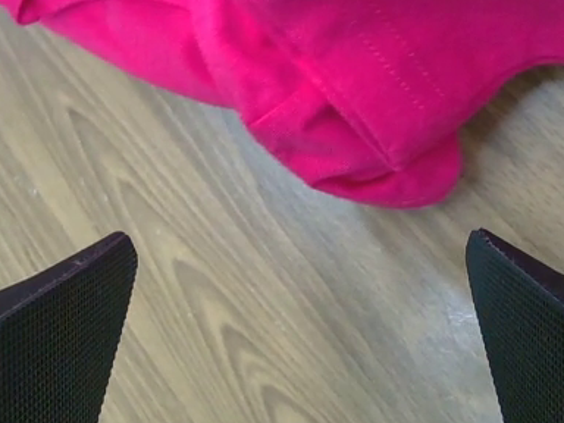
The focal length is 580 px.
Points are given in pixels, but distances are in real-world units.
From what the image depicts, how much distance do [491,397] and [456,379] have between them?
13 mm

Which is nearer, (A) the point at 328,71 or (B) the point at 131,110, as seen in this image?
(A) the point at 328,71

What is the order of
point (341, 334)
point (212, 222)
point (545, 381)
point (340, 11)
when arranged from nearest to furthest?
1. point (545, 381)
2. point (340, 11)
3. point (341, 334)
4. point (212, 222)

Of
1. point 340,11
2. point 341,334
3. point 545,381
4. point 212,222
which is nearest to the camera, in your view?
point 545,381

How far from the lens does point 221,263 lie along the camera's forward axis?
0.806 feet

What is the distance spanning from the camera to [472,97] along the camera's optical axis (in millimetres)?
155

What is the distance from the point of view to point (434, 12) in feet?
0.46

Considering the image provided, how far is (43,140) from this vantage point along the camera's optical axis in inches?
11.36

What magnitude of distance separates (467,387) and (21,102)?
24.5cm

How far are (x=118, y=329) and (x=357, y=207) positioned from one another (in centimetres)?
10.2

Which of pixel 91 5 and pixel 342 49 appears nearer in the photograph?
pixel 342 49

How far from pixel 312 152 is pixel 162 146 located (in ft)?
0.36

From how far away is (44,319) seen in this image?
0.11 metres

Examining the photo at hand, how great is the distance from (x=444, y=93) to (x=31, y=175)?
223mm

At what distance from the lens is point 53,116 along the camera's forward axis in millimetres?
283

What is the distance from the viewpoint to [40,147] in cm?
29.0

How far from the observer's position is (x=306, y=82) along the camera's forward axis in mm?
150

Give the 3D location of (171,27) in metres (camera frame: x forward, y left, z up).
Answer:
(0.210, 0.041, 0.068)

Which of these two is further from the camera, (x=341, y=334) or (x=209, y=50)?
(x=341, y=334)

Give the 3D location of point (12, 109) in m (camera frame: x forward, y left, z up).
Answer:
(0.296, 0.136, 0.052)

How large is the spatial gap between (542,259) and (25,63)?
253mm

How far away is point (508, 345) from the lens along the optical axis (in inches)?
4.58

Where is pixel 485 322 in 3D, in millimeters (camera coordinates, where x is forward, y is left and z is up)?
(134, -48, -26)
